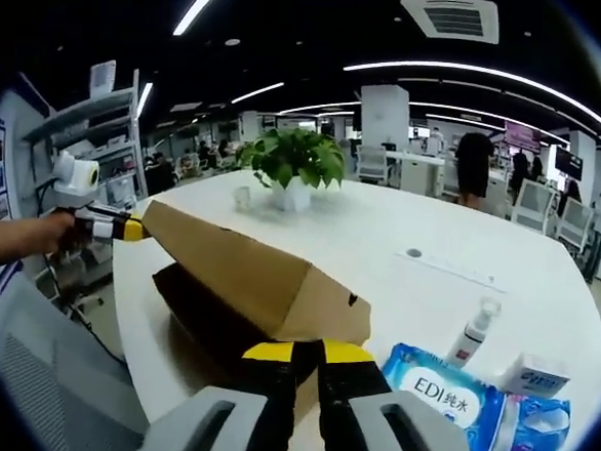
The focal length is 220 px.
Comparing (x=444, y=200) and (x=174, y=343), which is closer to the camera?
(x=174, y=343)

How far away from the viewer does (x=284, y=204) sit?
76.9 cm

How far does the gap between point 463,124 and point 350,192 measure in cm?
644.3

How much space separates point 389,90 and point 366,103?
0.752 m

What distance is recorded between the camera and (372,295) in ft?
1.168

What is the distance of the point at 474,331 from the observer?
0.509 feet

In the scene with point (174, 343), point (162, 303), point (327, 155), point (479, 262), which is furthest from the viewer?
point (327, 155)

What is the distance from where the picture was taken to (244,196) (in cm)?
80.0

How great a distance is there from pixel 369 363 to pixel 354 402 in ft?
0.093

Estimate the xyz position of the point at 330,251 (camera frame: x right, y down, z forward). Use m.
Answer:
(0.072, 0.062, 0.507)

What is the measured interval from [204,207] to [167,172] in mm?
2084

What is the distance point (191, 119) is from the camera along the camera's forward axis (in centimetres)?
541.8

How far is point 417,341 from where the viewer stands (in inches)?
9.84

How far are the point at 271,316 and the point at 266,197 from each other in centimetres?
91.6

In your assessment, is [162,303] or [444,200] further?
[444,200]

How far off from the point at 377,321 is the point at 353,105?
652.2cm

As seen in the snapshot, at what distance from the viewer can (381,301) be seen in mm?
340

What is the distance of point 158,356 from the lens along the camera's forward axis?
233mm

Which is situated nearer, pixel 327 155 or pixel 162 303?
pixel 162 303

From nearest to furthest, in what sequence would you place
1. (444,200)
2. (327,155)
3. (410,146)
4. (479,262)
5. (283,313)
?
(283,313) → (479,262) → (327,155) → (444,200) → (410,146)

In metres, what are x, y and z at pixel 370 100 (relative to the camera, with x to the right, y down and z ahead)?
(1.888, -3.445, 5.028)

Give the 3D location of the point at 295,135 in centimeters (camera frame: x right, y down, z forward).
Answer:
(-1.6, -28.4, 64.7)

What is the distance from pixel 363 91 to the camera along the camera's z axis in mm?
5041
